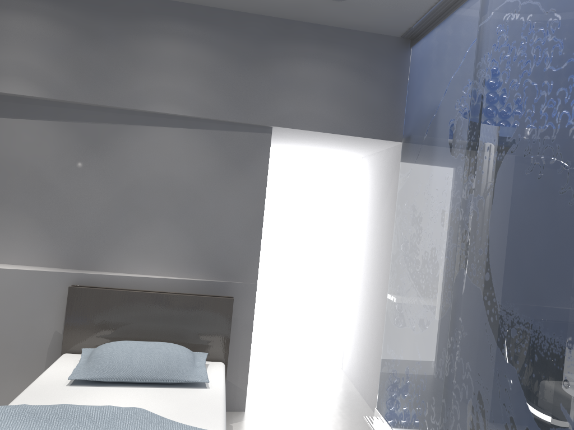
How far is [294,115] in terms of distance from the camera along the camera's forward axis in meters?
3.46

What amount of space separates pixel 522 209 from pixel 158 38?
2497mm

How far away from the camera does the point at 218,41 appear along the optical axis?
133 inches

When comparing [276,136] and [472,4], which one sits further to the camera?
[276,136]

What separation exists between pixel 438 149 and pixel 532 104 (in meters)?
0.93

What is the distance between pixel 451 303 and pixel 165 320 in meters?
1.75

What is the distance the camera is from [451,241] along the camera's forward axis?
2.67m

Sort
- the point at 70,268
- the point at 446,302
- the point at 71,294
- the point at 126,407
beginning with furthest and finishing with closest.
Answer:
1. the point at 70,268
2. the point at 71,294
3. the point at 446,302
4. the point at 126,407

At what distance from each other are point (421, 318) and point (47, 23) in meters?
2.99

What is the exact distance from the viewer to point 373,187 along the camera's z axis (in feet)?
13.9

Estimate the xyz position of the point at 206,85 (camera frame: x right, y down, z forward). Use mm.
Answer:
(-547, -877, 3359)

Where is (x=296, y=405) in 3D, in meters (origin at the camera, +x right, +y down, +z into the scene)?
(0.07, 1.41, 3.69)

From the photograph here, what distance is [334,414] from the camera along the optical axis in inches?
141

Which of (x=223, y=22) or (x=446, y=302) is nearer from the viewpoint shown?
(x=446, y=302)

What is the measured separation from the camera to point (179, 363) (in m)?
2.73

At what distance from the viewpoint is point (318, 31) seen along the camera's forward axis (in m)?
3.48

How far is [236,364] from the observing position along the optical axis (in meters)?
3.45

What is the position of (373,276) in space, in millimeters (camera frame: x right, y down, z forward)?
(694, 499, 4008)

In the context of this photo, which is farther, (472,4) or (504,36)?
(472,4)

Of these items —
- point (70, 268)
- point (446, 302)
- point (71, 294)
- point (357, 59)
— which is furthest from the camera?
point (357, 59)

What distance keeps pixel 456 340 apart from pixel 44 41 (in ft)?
10.00

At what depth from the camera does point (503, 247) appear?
2129mm

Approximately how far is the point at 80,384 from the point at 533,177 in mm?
2365
